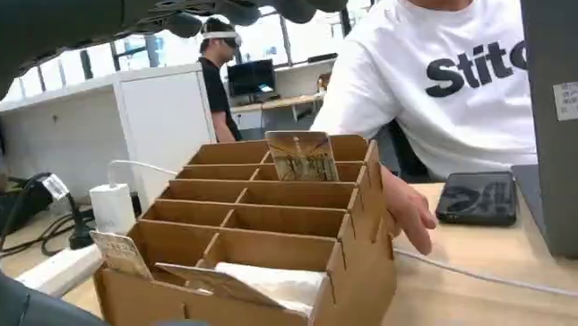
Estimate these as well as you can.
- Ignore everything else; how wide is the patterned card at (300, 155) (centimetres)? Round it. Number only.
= 5
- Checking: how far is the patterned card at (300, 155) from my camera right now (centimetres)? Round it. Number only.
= 30
